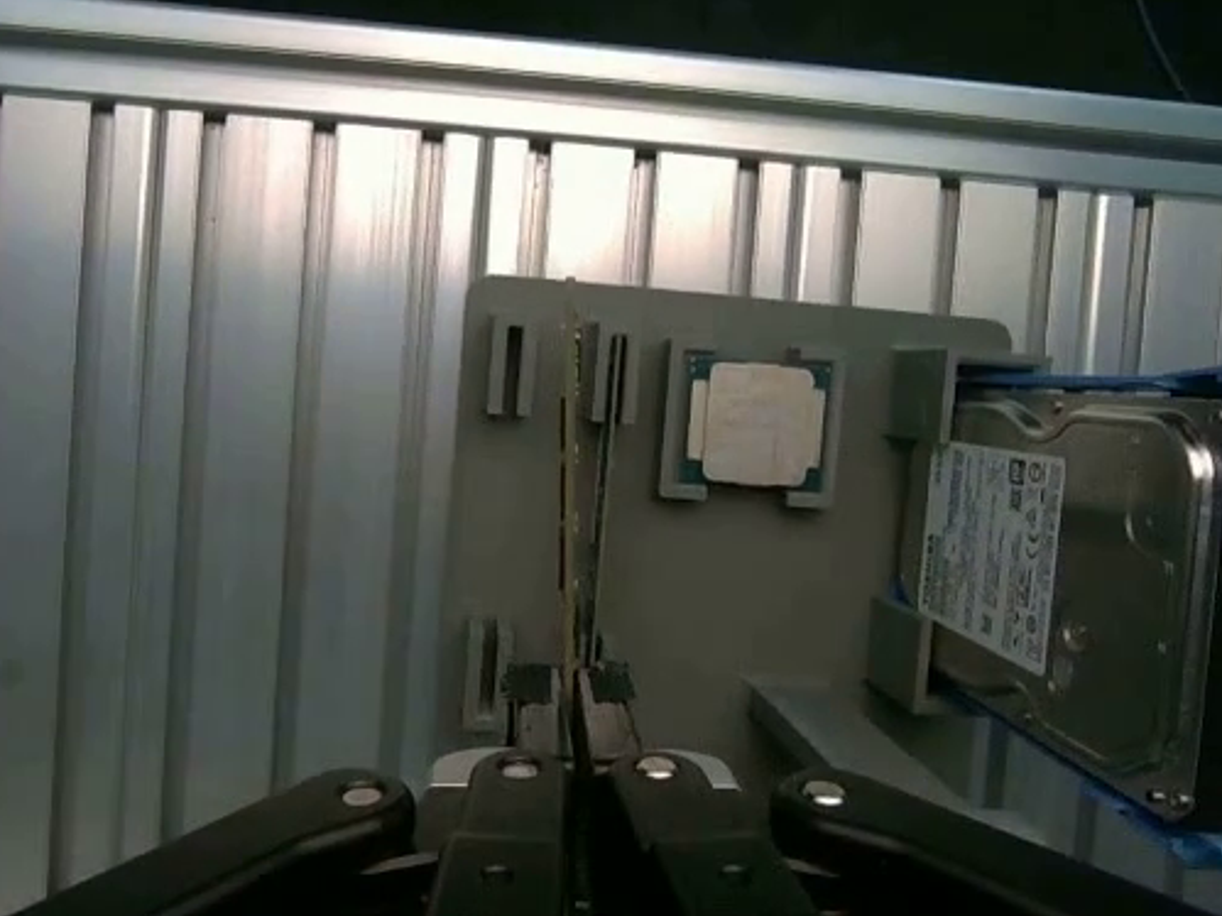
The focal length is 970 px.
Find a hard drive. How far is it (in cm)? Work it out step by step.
Pixel: (1081, 579)
Edge pixels: (1084, 393), (1084, 767)
Span in pixels = 767 − 393 = 374 px
True span ≈ 10.0 cm
Depth = focal length × true span / span in pixels = 970 × 10.0 / 374 = 25.9 cm
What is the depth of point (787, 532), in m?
0.358
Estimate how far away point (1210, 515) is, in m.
0.218
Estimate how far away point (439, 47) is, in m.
0.353
